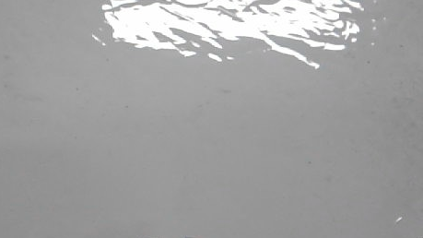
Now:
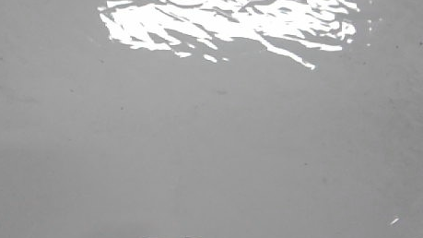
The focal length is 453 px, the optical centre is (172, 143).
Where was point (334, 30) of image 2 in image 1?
[338, 30]
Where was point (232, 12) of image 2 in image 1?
[237, 11]
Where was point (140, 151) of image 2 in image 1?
[145, 150]
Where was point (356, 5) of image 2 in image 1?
[360, 4]
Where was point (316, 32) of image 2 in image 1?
[320, 32]
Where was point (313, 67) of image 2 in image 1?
[317, 66]
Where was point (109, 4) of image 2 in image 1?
[114, 3]
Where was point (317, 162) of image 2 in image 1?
[321, 161]
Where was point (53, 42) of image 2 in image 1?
[59, 41]
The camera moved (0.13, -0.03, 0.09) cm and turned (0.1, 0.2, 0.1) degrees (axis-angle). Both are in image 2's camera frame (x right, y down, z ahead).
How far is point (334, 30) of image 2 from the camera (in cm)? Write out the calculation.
Same point in image 1: (338, 30)
Lens distortion: small
Without the rotation = (338, 30) rotated by (-0.1, -0.2, -0.1) degrees = (336, 31)
Disparity in x = 336 - 334 = 2 px, too small to triangulate
Depth by eye ≈ 20.2 cm
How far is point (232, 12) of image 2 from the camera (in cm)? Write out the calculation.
Same point in image 1: (237, 11)
Lens distortion: small
Without the rotation = (237, 11) rotated by (-0.1, -0.2, -0.1) degrees = (235, 12)
Disparity in x = 235 - 232 = 3 px, too small to triangulate
Depth by eye ≈ 19.6 cm
